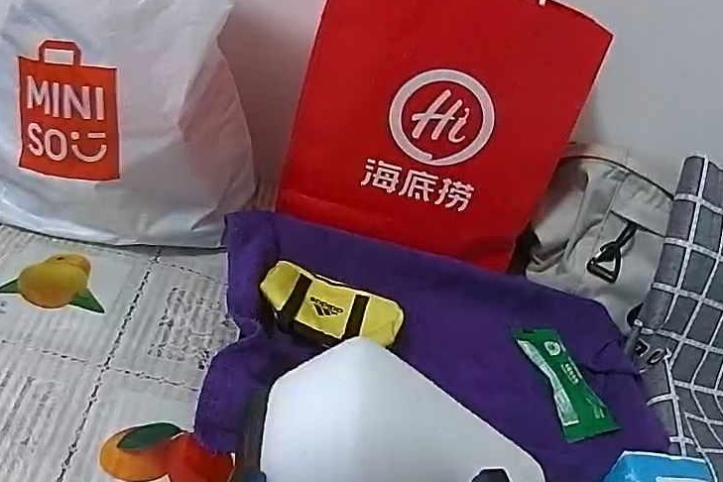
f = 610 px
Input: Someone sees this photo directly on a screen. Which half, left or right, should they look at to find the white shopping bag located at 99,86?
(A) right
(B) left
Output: (B)
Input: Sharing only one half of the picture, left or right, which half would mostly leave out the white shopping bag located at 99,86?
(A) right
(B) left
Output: (A)
